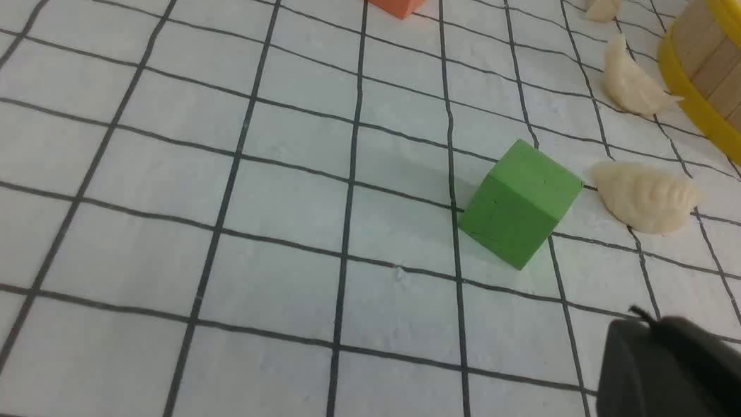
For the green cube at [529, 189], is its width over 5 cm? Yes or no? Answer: No
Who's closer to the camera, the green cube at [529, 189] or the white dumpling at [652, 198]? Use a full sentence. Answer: For the green cube at [529, 189] versus the white dumpling at [652, 198], closer to the camera is the green cube.
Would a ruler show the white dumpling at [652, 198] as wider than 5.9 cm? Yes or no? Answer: No
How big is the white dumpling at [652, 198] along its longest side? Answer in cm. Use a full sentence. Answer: The estimate for the length of the white dumpling at [652, 198] is 4.8 cm.
